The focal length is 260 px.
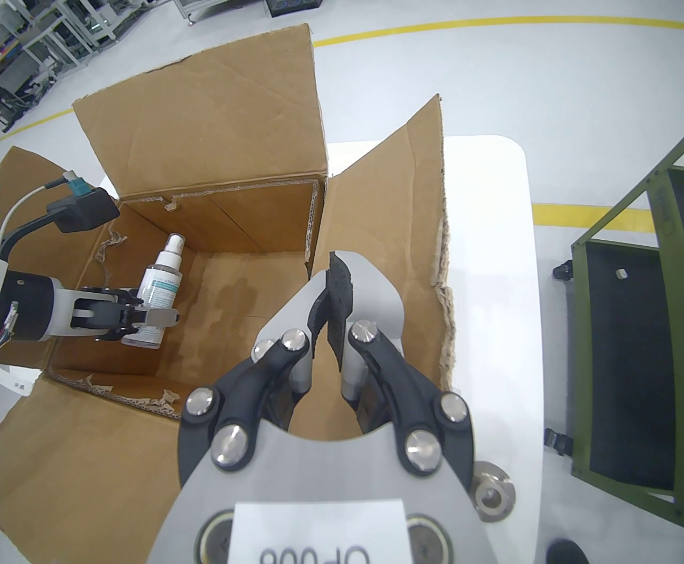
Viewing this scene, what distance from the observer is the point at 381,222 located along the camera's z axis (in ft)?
0.577

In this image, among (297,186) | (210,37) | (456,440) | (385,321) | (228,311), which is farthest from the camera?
(210,37)

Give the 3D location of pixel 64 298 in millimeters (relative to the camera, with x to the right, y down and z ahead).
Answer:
(-228, 25, 208)

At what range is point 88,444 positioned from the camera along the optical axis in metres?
0.198

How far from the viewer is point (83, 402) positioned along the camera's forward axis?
22.6 centimetres

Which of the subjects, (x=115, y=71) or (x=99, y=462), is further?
(x=115, y=71)

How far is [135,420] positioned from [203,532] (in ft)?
0.737

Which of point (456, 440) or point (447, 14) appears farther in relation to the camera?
point (447, 14)

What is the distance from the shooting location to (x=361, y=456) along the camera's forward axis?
57 mm

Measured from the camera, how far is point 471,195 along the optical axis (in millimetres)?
380

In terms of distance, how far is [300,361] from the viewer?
0.281ft

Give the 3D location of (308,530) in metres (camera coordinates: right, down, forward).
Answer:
(-0.004, 0.049, 0.046)

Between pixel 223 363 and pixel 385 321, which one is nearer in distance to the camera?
pixel 385 321

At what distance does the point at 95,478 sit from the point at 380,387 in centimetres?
25.4

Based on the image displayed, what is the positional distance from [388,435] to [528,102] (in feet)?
5.514

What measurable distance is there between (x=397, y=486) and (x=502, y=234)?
0.380 metres

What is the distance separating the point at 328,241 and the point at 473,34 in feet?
6.797

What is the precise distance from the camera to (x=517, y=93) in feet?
3.920

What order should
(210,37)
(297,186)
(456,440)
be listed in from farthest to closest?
(210,37) > (297,186) > (456,440)

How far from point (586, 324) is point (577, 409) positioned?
228mm

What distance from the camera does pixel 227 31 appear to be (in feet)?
7.477

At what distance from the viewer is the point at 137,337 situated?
27.0 cm

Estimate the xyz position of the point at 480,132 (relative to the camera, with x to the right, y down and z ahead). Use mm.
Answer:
(699, -642, 1156)
